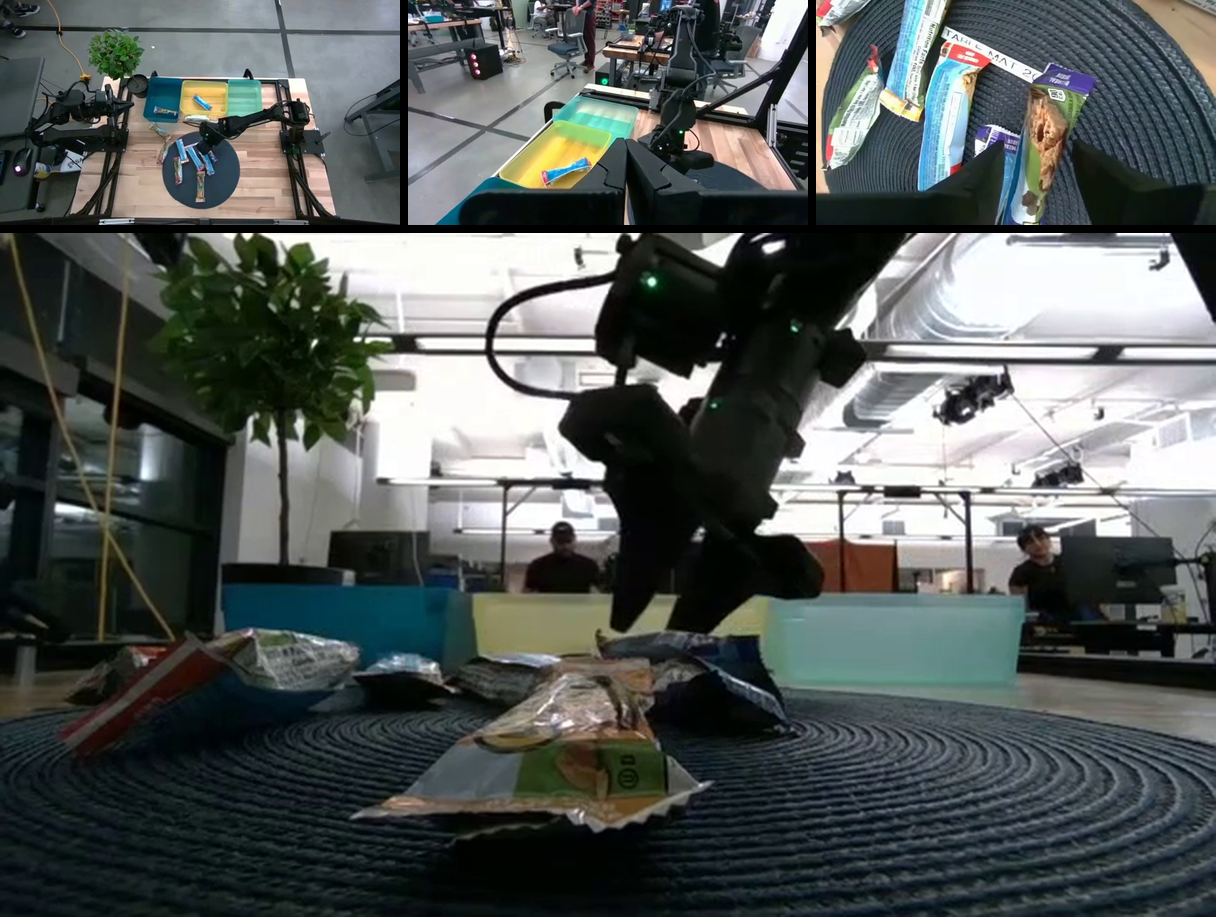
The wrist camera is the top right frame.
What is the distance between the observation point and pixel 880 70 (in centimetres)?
17.4

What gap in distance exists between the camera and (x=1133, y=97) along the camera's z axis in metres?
0.114

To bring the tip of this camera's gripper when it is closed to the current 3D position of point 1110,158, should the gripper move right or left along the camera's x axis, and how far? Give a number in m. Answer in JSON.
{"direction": "right", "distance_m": 0.026}

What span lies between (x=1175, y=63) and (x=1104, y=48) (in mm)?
36

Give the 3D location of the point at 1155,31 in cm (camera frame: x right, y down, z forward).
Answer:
(7.3, -4.3, 10.7)

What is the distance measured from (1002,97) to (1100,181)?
90mm

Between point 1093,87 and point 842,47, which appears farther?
point 842,47

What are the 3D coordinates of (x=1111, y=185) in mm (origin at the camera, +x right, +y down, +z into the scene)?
(31, 24, 67)

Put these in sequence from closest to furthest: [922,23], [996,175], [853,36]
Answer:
[996,175]
[922,23]
[853,36]

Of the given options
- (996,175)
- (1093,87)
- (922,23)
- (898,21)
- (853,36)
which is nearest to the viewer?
(996,175)

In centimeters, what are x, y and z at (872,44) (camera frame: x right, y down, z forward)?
(-14.2, -6.6, 19.3)

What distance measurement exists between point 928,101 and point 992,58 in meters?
0.055

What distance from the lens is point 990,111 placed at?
15.1cm

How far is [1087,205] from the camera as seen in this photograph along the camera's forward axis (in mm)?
86

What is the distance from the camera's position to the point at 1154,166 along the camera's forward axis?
0.113 meters

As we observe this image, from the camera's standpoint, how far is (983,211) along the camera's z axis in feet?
0.214

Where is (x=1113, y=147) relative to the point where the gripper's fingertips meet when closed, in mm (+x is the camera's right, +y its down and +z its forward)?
(46, 2, 11)

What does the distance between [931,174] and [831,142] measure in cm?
13.2

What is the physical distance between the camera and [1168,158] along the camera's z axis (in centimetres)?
11.0

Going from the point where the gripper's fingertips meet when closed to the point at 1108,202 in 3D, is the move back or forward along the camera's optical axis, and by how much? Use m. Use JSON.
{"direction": "back", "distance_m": 0.040}

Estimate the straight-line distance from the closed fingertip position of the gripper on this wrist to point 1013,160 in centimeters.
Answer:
2.8

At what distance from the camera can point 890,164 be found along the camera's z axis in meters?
0.202

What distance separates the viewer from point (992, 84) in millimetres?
148

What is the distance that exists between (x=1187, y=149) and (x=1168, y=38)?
0.059 metres

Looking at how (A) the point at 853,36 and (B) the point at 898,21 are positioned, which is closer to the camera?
(B) the point at 898,21

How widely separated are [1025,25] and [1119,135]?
0.091m

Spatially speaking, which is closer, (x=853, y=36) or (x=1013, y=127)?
(x=1013, y=127)
